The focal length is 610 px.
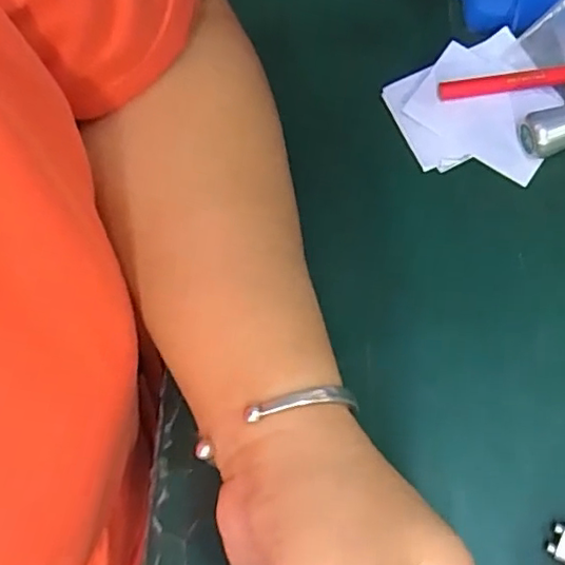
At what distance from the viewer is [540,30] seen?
0.287 meters

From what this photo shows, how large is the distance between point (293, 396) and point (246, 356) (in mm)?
23

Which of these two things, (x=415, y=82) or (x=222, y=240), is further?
(x=415, y=82)

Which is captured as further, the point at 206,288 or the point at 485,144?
the point at 485,144

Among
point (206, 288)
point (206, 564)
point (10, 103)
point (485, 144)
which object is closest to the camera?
point (10, 103)

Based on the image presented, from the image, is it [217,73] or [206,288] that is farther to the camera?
[217,73]

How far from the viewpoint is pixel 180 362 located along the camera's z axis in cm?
23.7

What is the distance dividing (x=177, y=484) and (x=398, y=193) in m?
0.166

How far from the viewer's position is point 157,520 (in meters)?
0.262

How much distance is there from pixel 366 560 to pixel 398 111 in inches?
8.57

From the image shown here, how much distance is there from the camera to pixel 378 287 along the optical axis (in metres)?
0.284

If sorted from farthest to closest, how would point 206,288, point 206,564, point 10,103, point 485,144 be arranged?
1. point 485,144
2. point 206,564
3. point 206,288
4. point 10,103

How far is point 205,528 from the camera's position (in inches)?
10.16

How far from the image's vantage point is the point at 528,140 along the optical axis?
277 mm

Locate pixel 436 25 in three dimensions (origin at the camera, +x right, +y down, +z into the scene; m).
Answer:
(0.084, -0.139, 0.320)

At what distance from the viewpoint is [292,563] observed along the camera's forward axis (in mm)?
177

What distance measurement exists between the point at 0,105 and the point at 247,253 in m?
0.088

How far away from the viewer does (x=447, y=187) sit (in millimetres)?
294

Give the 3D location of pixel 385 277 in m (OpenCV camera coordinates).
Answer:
(0.050, -0.002, 0.285)

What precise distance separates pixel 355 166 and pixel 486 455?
0.156m

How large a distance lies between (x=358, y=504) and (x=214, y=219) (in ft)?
0.369

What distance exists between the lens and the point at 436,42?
1.028 feet

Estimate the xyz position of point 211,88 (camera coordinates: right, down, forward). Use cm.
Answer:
(-2.5, -7.6, 24.9)
